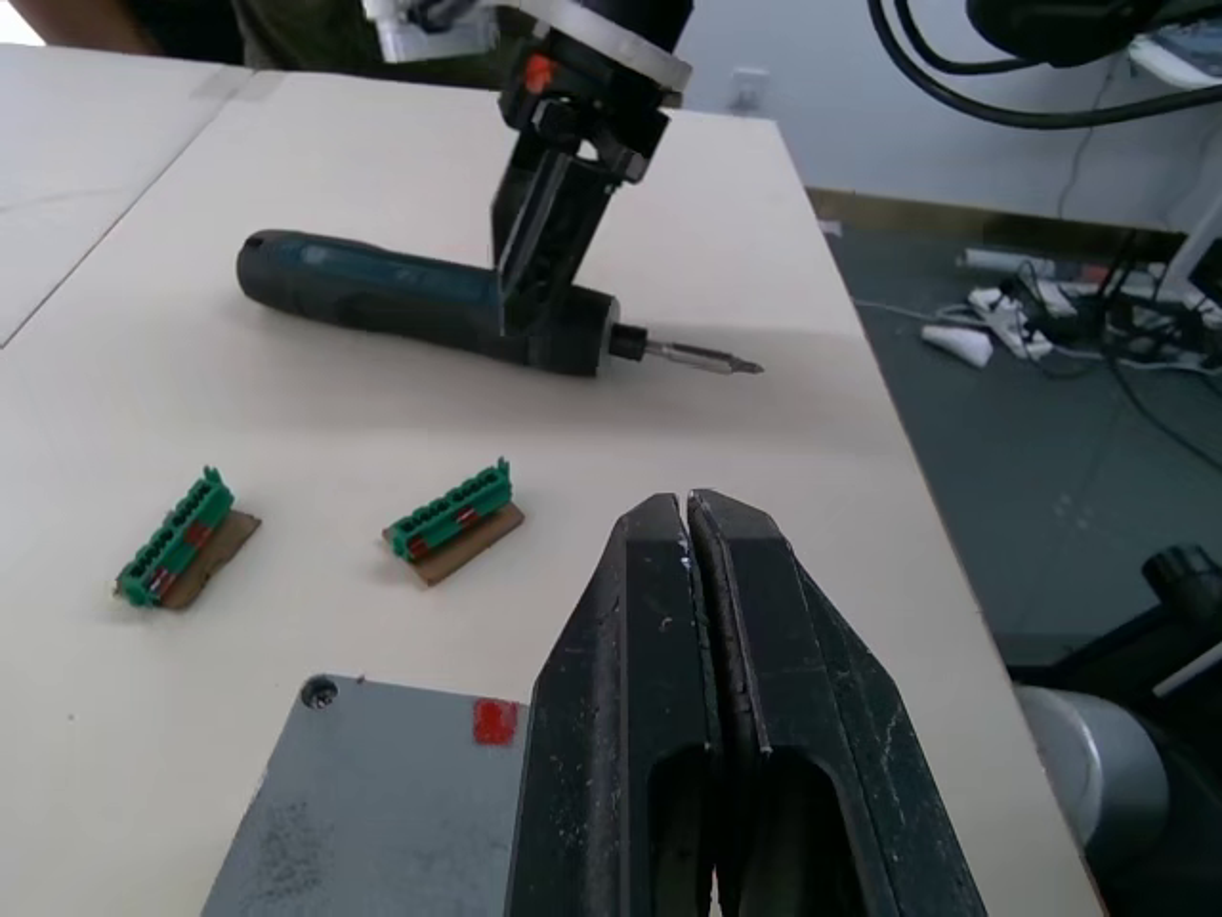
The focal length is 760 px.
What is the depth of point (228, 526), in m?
0.249
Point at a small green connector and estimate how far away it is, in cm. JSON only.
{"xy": [482, 495], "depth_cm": 25.0}
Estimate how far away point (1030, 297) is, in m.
1.510
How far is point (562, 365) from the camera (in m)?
0.310
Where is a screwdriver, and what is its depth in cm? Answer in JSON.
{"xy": [337, 281], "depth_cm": 30.6}
